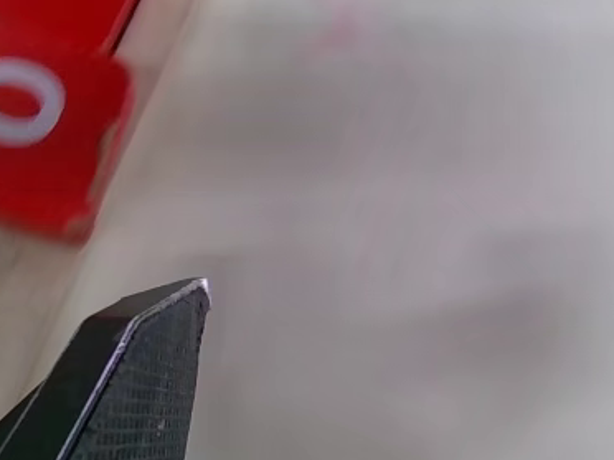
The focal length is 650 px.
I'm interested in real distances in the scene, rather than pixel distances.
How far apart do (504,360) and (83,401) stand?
3.58 inches

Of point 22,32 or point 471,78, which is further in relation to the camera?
point 471,78

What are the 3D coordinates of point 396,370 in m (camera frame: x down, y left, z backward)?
(0.027, -0.017, -0.123)

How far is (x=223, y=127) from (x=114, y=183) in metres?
0.024

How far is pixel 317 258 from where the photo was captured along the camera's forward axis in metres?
0.125

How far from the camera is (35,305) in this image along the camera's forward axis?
0.102m

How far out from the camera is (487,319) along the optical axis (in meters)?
0.132

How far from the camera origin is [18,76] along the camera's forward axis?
107 millimetres

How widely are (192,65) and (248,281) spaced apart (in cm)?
4.3

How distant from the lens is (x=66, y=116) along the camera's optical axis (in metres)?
0.109

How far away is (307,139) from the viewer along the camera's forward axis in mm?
132

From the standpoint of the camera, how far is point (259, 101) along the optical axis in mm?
130

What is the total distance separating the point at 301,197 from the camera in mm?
127

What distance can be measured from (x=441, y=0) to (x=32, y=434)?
13.6 cm

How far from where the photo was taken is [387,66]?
0.146 m

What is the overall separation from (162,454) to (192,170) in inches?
2.16

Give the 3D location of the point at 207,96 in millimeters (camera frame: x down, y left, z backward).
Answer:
(-25, 19, -125)

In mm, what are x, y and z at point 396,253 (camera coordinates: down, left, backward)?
(5, -18, -132)

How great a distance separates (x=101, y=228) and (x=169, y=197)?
0.043 feet

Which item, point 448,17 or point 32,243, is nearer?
point 32,243

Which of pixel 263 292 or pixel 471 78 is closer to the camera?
pixel 263 292
